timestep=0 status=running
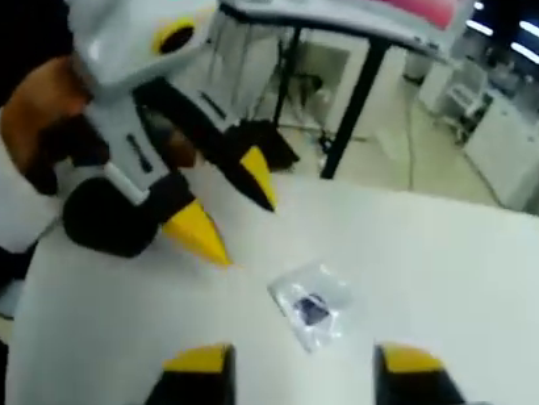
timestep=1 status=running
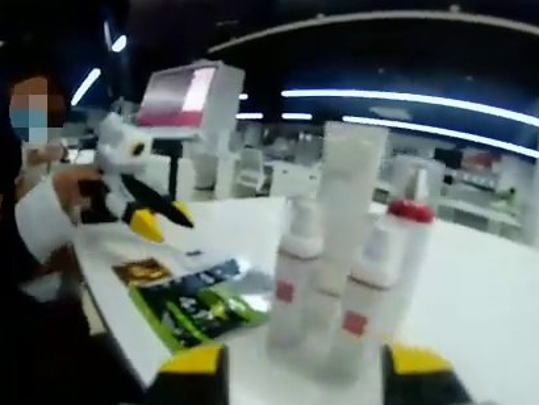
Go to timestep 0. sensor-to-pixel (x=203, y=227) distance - 16.5 centimeters
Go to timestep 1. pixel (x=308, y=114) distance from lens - 507.9 centimeters
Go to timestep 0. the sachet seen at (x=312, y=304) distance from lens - 20.1 centimeters
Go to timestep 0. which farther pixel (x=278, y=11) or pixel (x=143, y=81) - pixel (x=278, y=11)
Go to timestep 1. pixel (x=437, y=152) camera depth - 418.9 centimeters
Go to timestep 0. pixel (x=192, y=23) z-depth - 11.6 centimeters
